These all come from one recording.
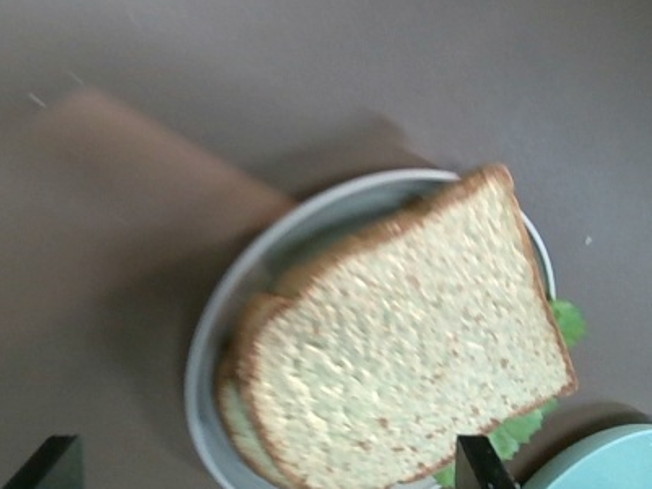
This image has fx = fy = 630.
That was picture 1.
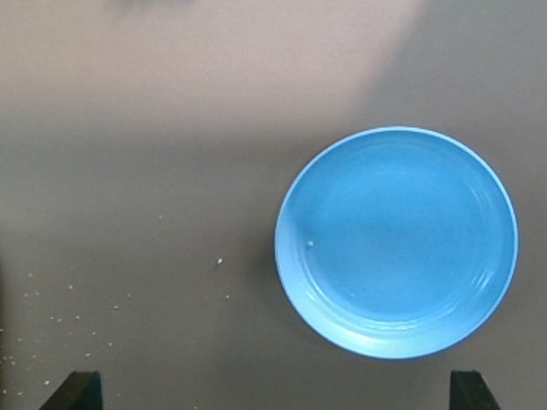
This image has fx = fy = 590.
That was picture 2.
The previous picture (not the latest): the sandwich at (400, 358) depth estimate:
28.4 centimetres
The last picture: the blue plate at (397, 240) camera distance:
50.0 centimetres
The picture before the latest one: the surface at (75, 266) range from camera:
26.9 centimetres
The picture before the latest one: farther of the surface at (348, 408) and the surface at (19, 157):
the surface at (348, 408)
